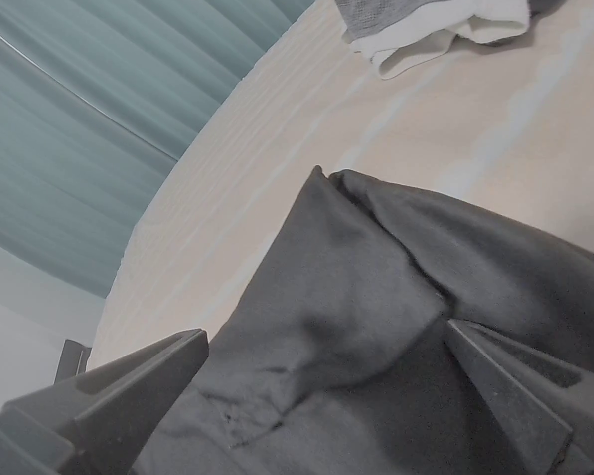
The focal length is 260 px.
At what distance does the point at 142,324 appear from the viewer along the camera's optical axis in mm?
377

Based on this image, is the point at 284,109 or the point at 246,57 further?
the point at 246,57

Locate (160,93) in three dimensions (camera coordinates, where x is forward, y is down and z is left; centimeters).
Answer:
(113.0, -72.0, 72.7)

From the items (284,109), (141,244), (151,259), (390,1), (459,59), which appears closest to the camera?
(459,59)

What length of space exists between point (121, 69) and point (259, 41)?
2.369 ft

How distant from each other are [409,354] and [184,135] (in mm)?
1528

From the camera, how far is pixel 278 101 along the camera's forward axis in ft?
1.14

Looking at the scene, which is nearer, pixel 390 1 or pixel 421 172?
pixel 421 172

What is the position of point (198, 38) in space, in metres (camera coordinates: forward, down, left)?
(0.990, -0.938, 0.500)

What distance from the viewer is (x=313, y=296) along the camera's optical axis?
0.12 m

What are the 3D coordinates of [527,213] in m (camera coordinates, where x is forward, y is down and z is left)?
(0.073, -0.006, -0.084)

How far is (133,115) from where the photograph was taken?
46.09 inches

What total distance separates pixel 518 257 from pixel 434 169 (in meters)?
0.06

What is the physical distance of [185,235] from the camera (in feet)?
1.27

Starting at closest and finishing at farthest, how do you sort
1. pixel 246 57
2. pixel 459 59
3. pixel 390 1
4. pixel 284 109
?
1. pixel 459 59
2. pixel 390 1
3. pixel 284 109
4. pixel 246 57

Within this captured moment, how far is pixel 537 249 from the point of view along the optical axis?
5.9 cm

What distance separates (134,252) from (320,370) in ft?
2.99

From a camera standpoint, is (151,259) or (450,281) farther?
(151,259)

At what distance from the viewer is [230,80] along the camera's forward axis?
1.17 metres

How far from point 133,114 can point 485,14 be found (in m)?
1.56

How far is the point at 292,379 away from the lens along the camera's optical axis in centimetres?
11.1

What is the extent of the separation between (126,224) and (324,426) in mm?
1970

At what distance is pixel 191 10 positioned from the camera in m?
0.89
